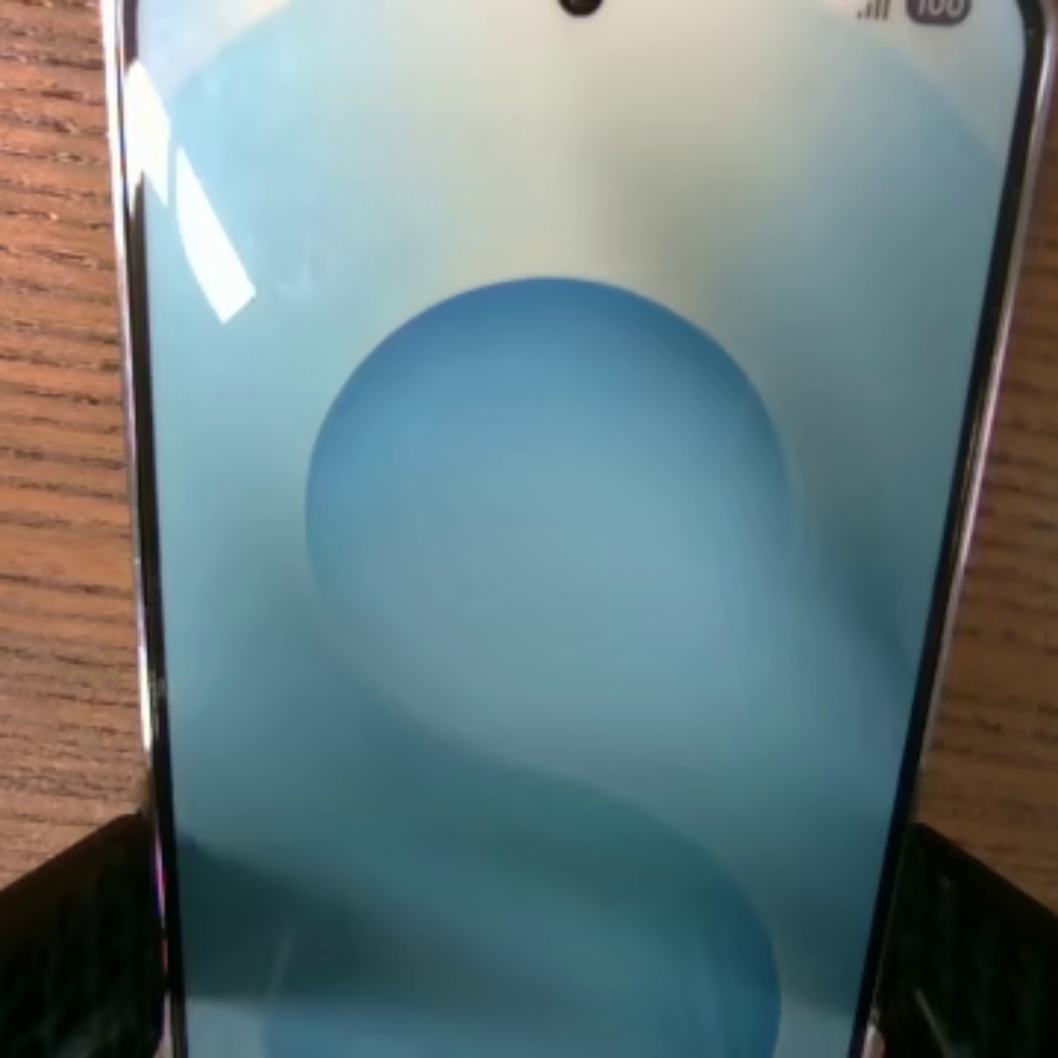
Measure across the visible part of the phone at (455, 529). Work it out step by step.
Real span: about 7.6 cm
Edges: (136, 529), (968, 529)
Span in the image = 968 - 136 = 832 px
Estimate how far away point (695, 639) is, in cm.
8.6
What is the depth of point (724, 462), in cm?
8.3
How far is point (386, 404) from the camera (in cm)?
8.1
